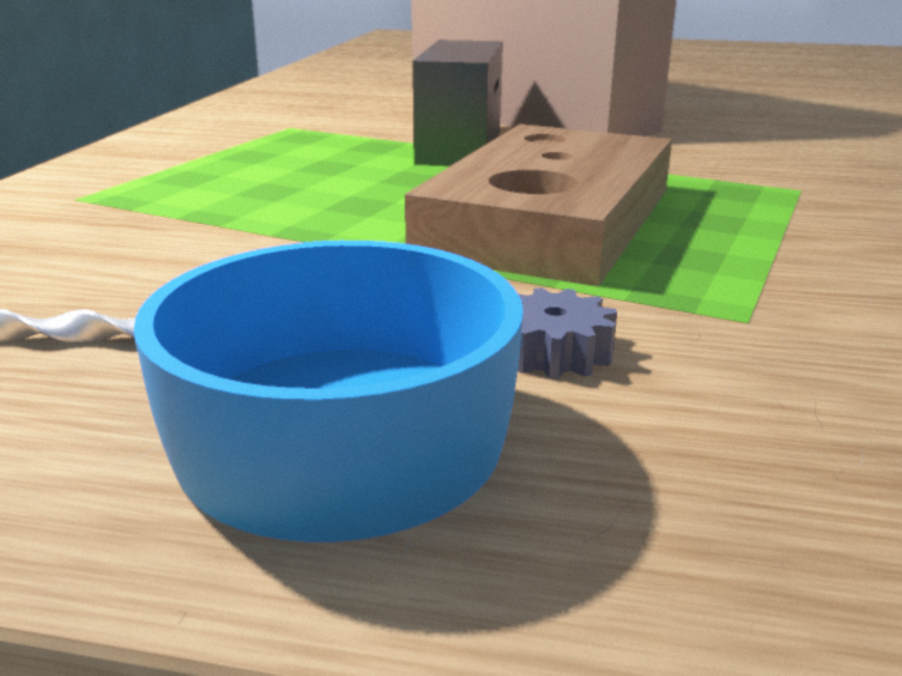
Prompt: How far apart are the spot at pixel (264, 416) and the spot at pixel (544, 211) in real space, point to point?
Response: 19.8cm.

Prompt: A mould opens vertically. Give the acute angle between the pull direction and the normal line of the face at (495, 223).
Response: 90°.

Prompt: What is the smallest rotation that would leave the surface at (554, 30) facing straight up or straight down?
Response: 90°.

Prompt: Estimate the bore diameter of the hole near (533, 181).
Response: 4.2cm.

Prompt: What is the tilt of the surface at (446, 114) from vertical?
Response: 0°.

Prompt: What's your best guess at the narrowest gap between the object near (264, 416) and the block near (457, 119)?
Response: 26.1cm.

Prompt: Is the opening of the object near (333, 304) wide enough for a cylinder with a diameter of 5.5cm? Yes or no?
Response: Yes.

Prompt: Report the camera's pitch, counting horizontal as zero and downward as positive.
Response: 26°.

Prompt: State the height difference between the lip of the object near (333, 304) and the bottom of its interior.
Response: 3.7cm.

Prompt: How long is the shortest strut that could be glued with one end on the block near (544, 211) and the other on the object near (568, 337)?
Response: 4.2cm.

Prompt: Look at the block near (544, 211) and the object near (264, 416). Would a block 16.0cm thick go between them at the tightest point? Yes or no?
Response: No.

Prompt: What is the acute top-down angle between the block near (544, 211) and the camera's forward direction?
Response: 23°.

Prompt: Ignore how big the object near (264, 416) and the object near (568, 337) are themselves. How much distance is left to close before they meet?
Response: 1.9cm.

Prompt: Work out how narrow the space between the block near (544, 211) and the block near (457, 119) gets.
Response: 2.2cm.

